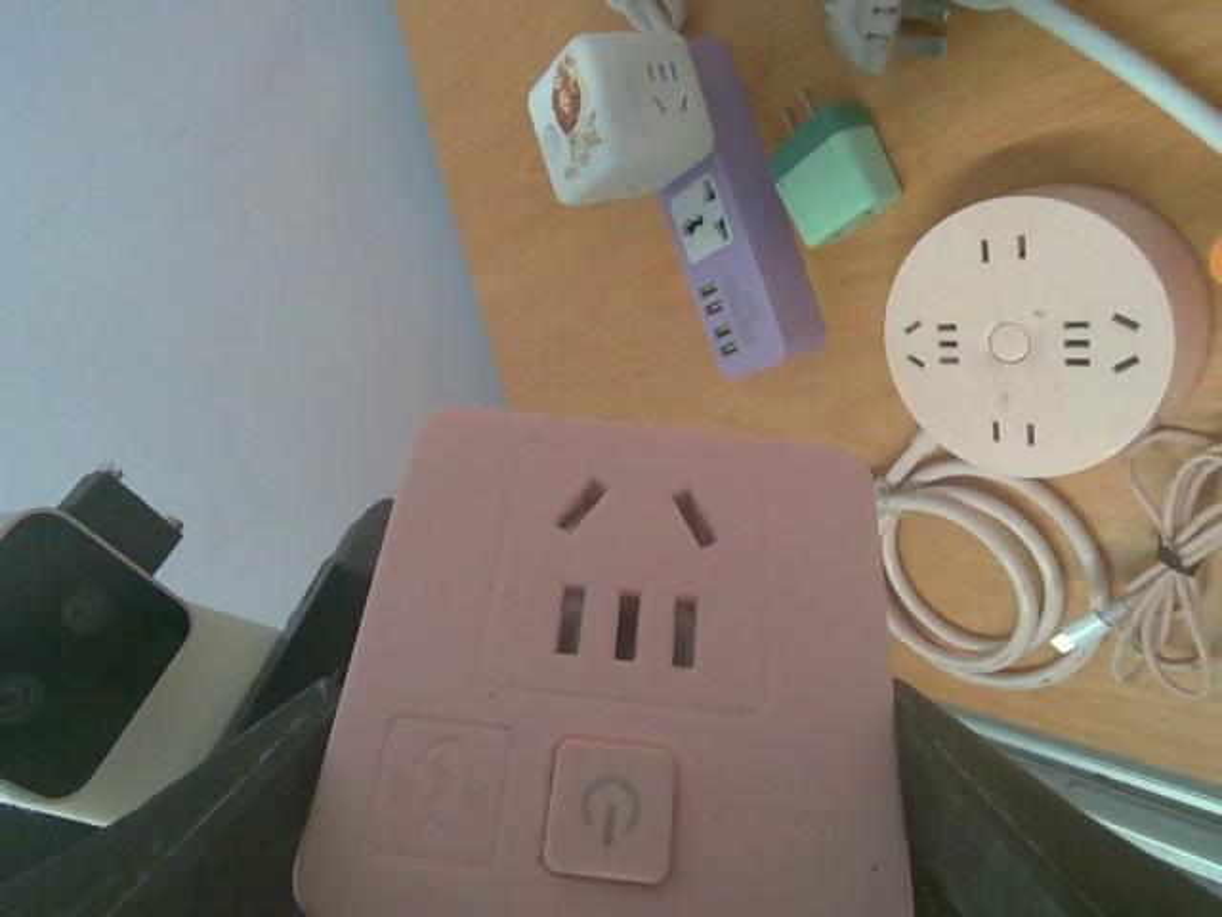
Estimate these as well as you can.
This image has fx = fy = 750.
Width of the green adapter please. Answer in a sentence.
Measured across, the green adapter comes to 45 millimetres.

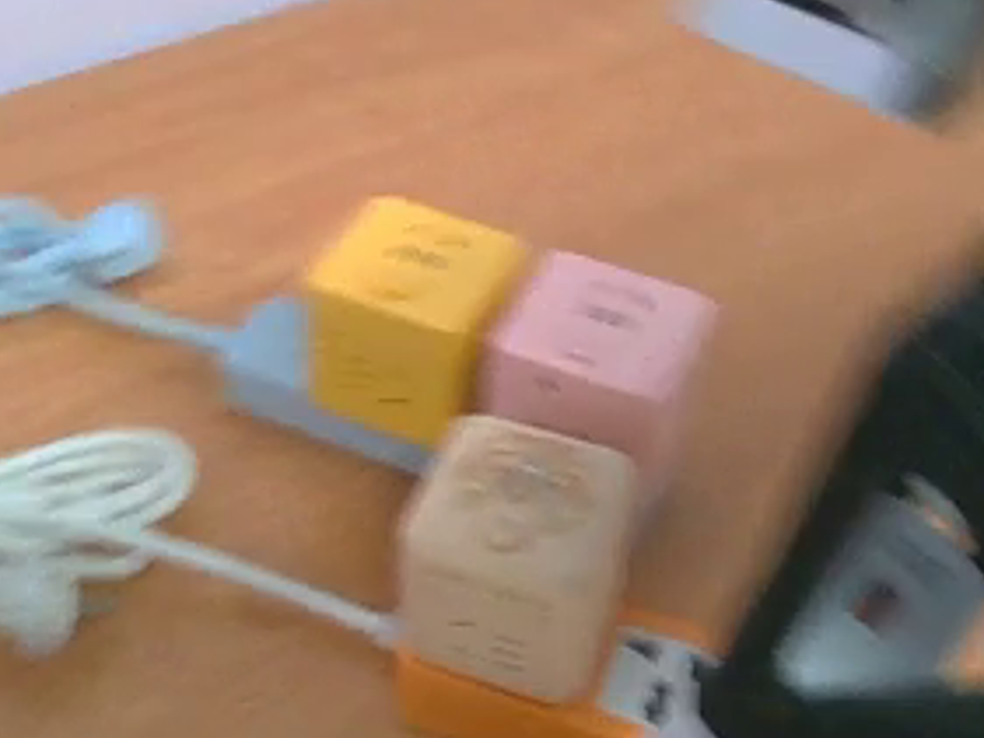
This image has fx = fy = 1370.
Width of the cube at [407, 292] please. Answer in a sentence.
Measured across, the cube at [407, 292] comes to 64 millimetres.

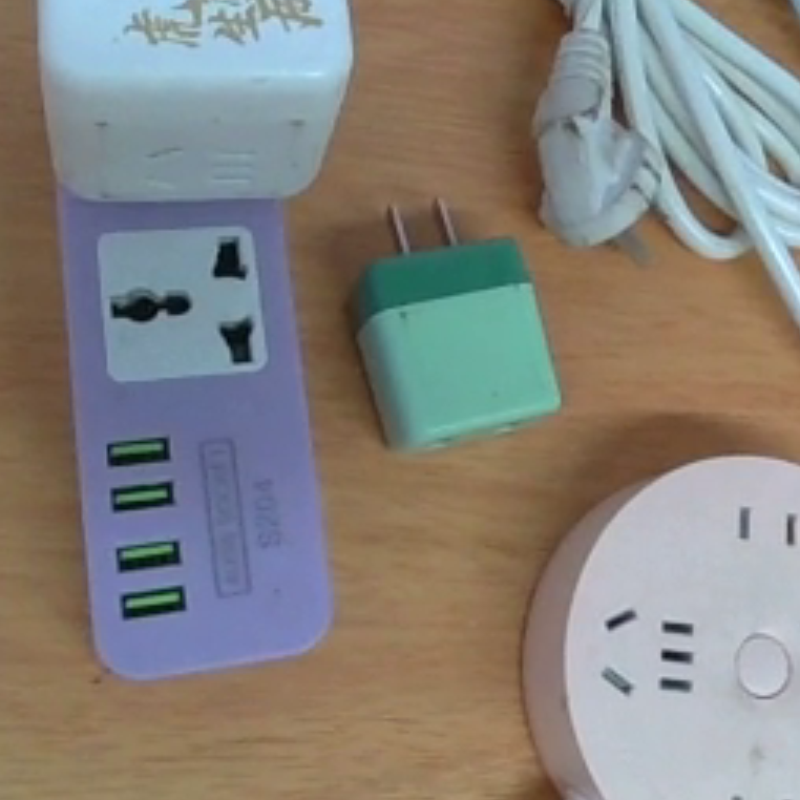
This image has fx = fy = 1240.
Width of the purple power strip please. Answer in a sentence.
Measured across, the purple power strip comes to 48 millimetres.

